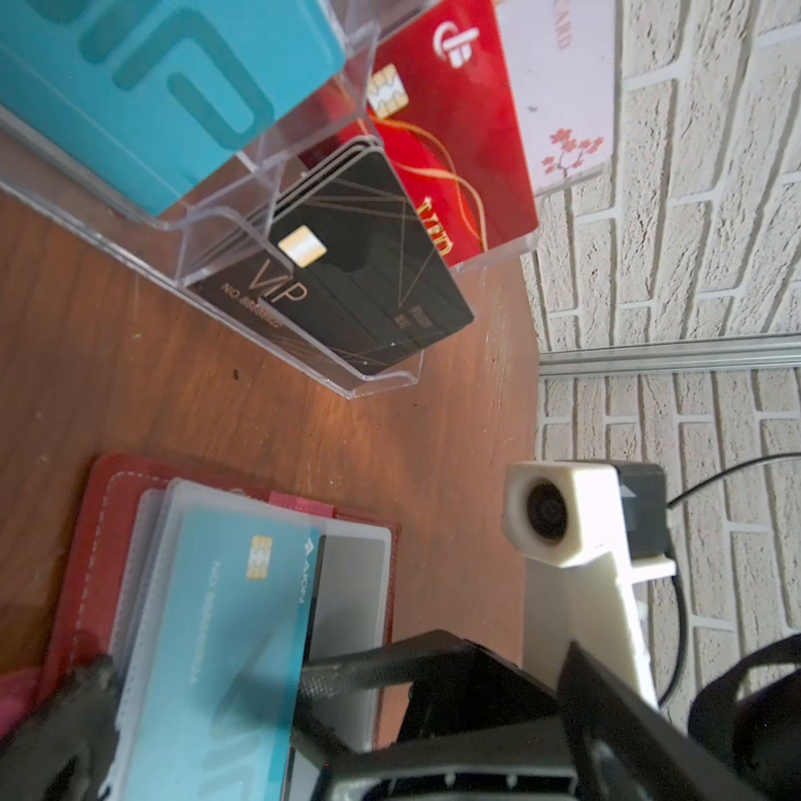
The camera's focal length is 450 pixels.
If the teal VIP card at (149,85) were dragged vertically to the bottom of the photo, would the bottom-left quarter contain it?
yes
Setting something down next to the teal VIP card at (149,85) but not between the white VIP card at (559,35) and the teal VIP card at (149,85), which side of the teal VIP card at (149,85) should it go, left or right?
left
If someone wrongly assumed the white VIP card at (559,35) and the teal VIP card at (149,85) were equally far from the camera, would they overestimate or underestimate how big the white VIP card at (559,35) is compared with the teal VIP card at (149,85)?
underestimate
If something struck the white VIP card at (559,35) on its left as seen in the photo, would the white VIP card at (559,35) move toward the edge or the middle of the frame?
the edge
